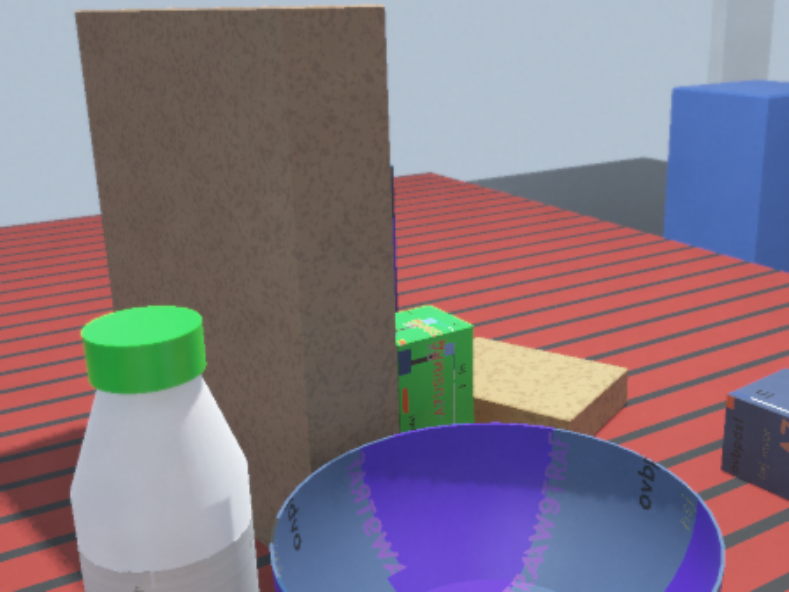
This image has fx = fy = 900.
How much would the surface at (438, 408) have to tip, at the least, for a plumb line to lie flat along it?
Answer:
0 degrees
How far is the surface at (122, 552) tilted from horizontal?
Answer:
90 degrees
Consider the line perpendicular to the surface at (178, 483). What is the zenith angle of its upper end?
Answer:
70 degrees
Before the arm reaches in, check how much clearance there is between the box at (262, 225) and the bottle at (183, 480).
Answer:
70mm
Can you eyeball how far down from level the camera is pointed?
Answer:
18 degrees
